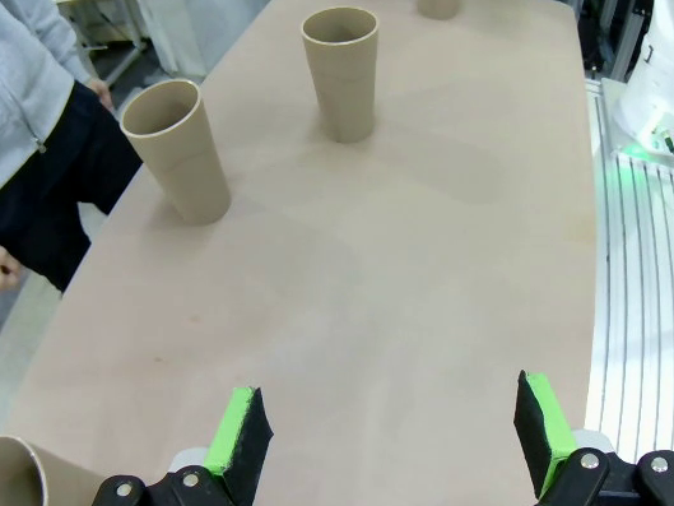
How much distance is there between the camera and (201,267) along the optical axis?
51.0cm

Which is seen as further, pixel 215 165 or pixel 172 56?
pixel 172 56

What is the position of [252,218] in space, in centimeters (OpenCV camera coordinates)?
(-10.0, -4.1, 54.0)

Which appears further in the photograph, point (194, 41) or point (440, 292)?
point (194, 41)

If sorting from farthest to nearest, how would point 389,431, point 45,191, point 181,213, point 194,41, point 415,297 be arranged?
point 194,41, point 45,191, point 181,213, point 415,297, point 389,431

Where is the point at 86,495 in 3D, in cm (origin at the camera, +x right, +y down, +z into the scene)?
(-20.0, 19.1, 29.3)

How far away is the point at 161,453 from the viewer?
398 mm

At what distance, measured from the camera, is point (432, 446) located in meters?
0.386

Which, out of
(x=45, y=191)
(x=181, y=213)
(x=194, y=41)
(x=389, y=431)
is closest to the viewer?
(x=389, y=431)

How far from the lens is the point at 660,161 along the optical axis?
71.2cm

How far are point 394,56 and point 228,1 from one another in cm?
178.2

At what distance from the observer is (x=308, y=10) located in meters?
0.805

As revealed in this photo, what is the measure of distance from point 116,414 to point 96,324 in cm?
11.4

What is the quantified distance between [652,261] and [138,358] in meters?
0.735

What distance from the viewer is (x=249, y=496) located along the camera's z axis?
0.109 m

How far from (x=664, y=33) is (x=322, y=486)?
830 mm

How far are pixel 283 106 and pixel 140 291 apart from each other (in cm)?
33.1

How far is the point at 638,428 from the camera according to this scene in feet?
1.593

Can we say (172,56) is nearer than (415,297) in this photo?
No

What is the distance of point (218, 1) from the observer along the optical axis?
78.07 inches

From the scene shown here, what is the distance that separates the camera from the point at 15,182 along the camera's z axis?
2.062 ft

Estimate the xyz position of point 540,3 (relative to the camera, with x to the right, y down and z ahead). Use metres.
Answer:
(0.418, -0.518, 0.795)

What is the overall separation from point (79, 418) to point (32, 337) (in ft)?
4.585
